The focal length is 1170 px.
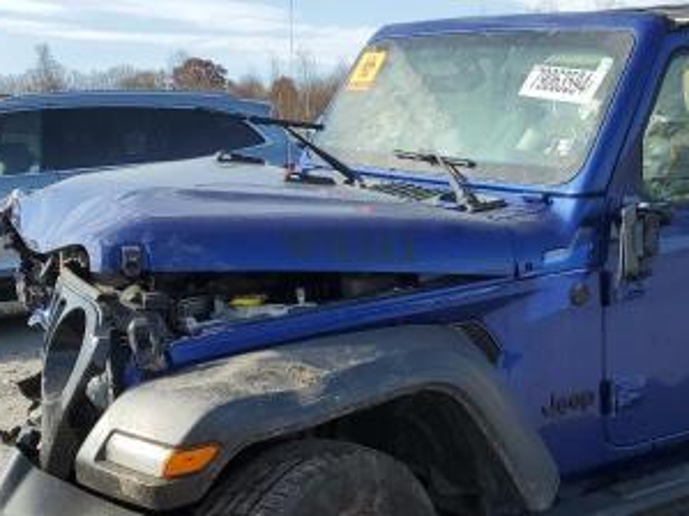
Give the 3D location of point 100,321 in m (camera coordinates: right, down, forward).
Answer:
(-0.61, 0.16, 3.05)

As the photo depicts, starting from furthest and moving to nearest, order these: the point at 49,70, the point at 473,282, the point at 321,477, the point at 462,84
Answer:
the point at 49,70 → the point at 462,84 → the point at 473,282 → the point at 321,477

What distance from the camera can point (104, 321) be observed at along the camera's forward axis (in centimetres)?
303

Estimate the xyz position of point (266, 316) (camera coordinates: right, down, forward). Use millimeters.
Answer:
(-202, 155, 3116)

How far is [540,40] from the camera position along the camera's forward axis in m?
4.07

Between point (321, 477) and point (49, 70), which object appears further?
point (49, 70)

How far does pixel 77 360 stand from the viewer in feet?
10.7

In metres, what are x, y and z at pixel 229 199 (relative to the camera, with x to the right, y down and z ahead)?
(-0.32, -0.16, 3.42)

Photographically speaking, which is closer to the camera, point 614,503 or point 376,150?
point 614,503

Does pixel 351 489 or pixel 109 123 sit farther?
pixel 109 123

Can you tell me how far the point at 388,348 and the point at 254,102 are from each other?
7600mm

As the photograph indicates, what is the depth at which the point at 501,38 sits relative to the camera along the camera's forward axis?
13.8 ft

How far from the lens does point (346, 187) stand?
13.0 ft

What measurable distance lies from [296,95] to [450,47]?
9725 mm

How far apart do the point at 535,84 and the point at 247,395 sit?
173 cm

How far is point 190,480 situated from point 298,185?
1.47 m

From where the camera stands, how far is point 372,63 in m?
4.72

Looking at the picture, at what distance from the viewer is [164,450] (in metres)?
2.68

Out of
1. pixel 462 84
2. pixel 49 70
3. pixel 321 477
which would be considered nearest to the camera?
pixel 321 477

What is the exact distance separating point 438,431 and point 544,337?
0.45 meters

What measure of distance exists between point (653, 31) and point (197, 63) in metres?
18.3

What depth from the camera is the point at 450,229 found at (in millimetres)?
3376

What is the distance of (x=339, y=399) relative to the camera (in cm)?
286
